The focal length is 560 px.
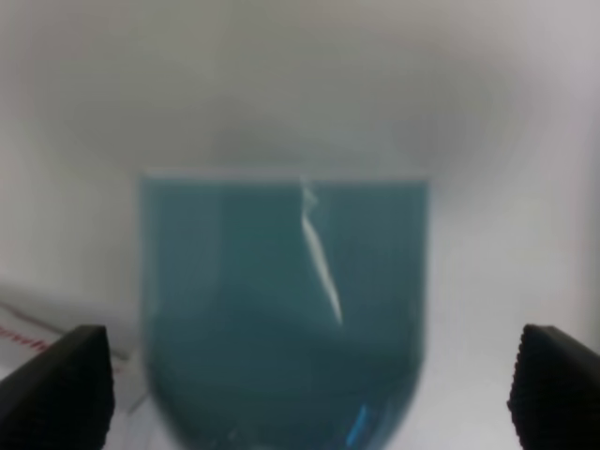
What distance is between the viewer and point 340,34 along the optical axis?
16.3 cm

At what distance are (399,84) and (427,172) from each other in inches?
1.04

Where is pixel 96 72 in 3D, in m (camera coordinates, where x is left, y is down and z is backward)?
(0.062, -0.048, -0.175)

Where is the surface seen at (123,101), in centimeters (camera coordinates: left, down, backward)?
(5.4, -3.9, -17.5)

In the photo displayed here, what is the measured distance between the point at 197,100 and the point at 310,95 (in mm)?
35

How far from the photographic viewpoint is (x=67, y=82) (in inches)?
6.94

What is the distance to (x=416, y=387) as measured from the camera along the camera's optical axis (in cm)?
17.3

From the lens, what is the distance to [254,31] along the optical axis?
167 millimetres

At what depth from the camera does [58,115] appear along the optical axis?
178 millimetres

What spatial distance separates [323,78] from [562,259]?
0.086 meters

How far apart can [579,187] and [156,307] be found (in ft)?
0.431

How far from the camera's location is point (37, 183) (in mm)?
182

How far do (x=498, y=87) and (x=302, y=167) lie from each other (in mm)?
59

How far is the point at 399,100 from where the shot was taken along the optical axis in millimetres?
163

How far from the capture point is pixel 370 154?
16.6 centimetres

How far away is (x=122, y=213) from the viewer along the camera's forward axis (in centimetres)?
17.9

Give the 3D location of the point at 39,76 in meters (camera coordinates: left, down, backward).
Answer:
(0.080, -0.047, -0.177)

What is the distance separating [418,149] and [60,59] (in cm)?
11.3
